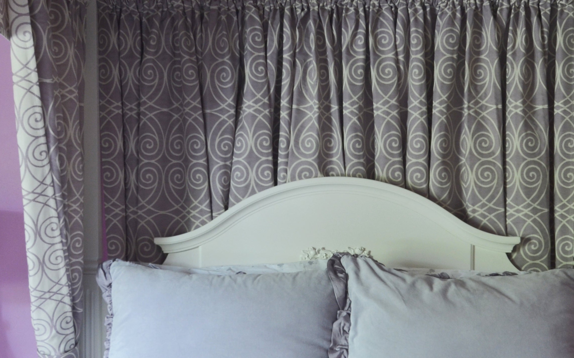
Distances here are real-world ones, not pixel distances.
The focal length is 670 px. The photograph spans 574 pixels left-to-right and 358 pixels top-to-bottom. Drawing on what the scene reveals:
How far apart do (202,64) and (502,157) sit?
1.11 meters

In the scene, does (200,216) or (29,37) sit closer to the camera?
(29,37)

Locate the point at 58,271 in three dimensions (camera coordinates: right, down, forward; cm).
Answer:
(-69, 28, 209)

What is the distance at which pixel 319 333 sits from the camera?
191cm

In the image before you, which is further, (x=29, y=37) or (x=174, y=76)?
(x=174, y=76)

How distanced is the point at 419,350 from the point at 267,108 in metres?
1.04

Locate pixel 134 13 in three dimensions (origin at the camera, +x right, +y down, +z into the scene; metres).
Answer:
(-0.53, -0.58, 2.49)

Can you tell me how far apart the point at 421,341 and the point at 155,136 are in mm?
1209

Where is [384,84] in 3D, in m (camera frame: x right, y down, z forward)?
(0.35, -0.33, 2.38)

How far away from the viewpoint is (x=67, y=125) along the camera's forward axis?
2.19 m

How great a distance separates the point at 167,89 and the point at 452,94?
1.01 meters

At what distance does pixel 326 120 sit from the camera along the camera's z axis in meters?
2.41

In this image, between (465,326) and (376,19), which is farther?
(376,19)

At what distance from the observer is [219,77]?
2.46 metres

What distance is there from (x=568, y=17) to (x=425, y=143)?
673 mm

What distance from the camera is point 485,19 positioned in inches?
93.1

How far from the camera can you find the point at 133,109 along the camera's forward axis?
2474 mm

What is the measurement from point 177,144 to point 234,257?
471 mm

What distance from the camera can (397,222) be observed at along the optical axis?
2.28 metres

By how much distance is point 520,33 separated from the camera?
2338 mm

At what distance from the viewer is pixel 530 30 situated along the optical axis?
2369mm
